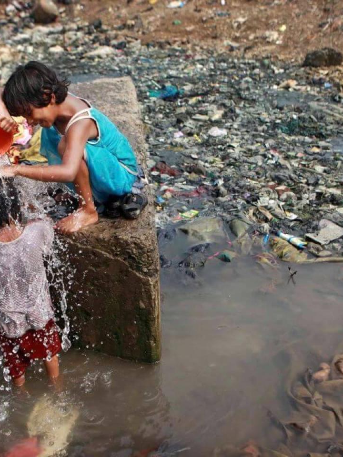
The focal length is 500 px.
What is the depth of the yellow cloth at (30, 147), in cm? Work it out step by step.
Edges: (9, 159), (46, 159)
Actual size ≈ 25.4 cm
Size in pixels = 46 - 9 = 37 px
Depth = focal length * actual size / size in pixels = 500 * 25.4 / 37 = 343.2 cm
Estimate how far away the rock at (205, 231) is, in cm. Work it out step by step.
Edges: (178, 229), (223, 225)
Actual size ≈ 36.1 cm
Size in pixels = sqrt((223 - 178)^2 + (229 - 225)^2) = 45 px
Depth = focal length * actual size / size in pixels = 500 * 36.1 / 45 = 401.1 cm
